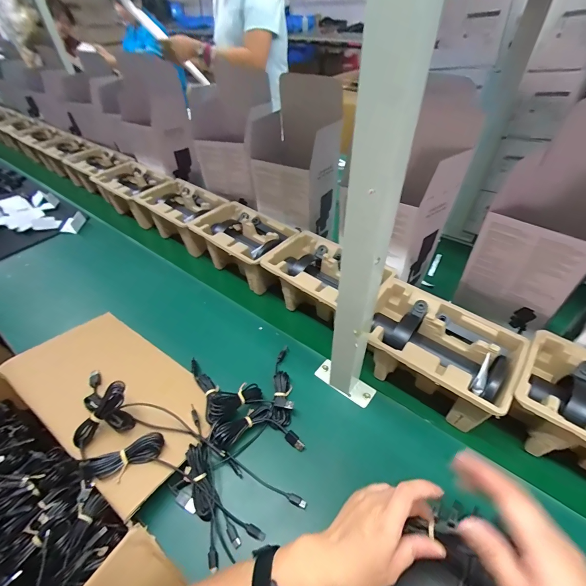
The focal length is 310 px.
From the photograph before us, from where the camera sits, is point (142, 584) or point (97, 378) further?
point (97, 378)

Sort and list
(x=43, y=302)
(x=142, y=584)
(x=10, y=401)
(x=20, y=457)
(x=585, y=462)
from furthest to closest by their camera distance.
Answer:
1. (x=43, y=302)
2. (x=10, y=401)
3. (x=20, y=457)
4. (x=585, y=462)
5. (x=142, y=584)

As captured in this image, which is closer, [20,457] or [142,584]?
[142,584]

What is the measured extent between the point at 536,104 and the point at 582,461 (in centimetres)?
63.3

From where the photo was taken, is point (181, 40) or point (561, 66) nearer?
point (561, 66)

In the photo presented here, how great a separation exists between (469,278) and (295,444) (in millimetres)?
430

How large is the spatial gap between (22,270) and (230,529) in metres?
0.97

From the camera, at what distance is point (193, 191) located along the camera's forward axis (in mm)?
835

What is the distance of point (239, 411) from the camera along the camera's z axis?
47.7cm

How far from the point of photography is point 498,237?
1.672 ft

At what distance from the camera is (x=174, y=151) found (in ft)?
2.95

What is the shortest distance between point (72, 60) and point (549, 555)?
212.9 centimetres

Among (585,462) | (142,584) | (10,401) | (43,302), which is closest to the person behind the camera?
(142,584)

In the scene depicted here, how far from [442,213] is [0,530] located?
0.85 meters

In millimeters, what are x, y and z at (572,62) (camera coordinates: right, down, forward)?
(510, -421, 567)

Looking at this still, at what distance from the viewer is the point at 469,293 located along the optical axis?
23.45 inches

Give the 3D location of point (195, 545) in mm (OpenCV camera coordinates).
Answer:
(-140, 362, 444)

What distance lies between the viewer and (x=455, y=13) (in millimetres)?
576

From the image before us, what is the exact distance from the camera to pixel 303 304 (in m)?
0.66

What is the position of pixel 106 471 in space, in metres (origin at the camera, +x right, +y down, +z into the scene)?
(-0.240, 0.229, 0.398)

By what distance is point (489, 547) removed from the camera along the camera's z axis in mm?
238

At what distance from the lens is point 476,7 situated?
22.25 inches

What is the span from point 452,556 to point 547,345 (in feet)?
1.03
